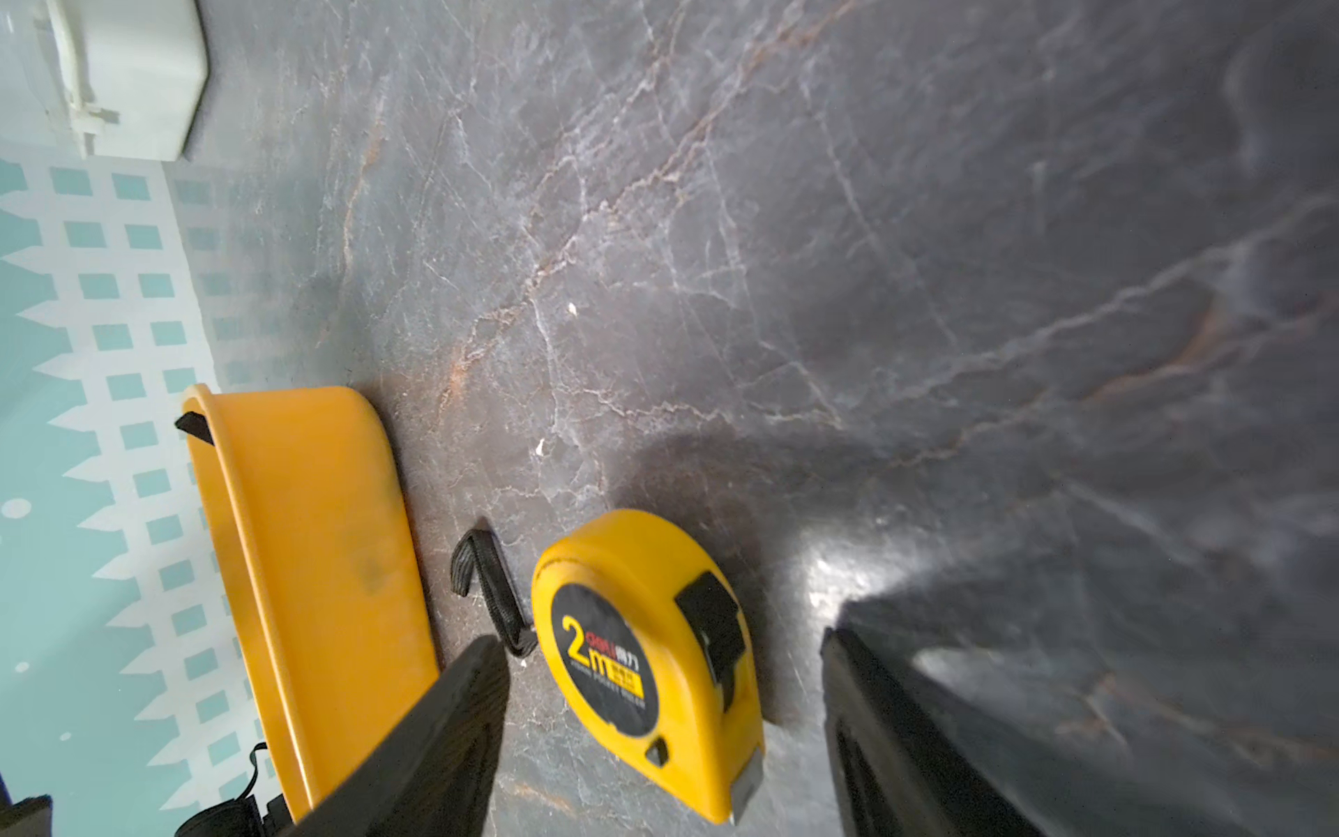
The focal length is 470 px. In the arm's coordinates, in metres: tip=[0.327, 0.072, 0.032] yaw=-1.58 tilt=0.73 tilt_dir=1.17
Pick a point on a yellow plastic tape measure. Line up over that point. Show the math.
Yellow plastic tape measure: at (639, 617)
Spot straight below the gripper: (662, 671)
Gap right in the picture ≈ -0.005 m
Gap up in the picture ≈ 0.010 m
Picture right, in the arm's axes = (cos(yaw), sin(yaw)) = (cos(-1.58), sin(-1.58)) = (-0.009, -1.000)
Picture up, in the arm's axes = (-sin(yaw), cos(yaw)) = (1.000, -0.009)
Move = gap right · picture right + gap up · picture up = -0.005 · (-0.009, -1.000) + 0.010 · (1.000, -0.009) = (0.010, 0.005) m
New position = tip + move = (0.327, 0.072) + (0.010, 0.005) = (0.337, 0.077) m
Distance to move = √(0.010² + 0.005²) = 0.011 m
Lined up before moving (within 0.02 m)? 0.011 < 0.02, so yes
